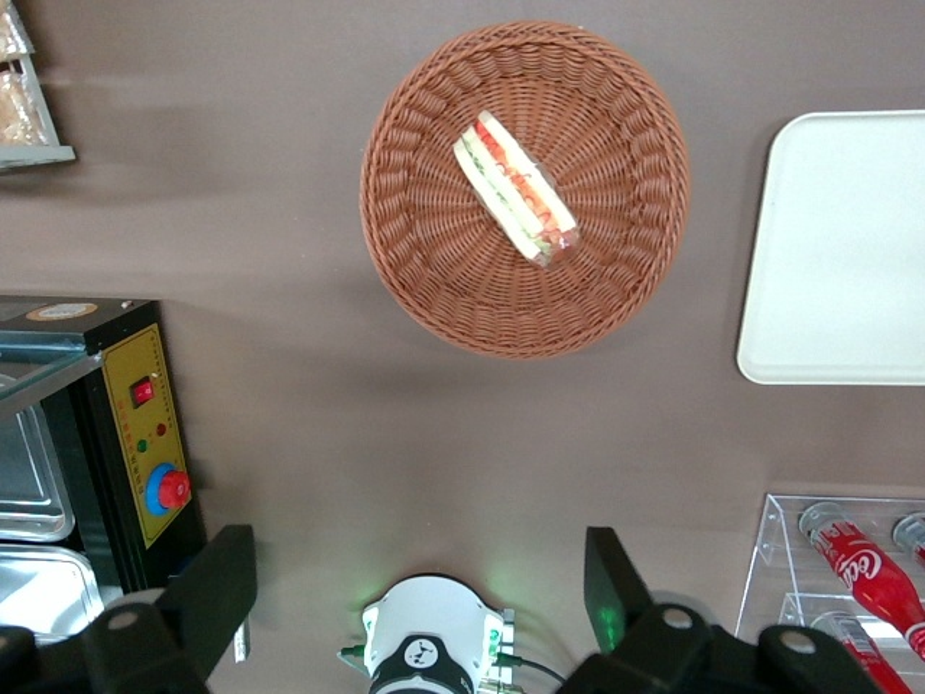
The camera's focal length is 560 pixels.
Any idea how wide the sandwich is?
A. 7 mm
B. 28 mm
C. 14 mm
D. 54 mm
D.

distance camera the basket
A. 570 mm
B. 377 mm
A.

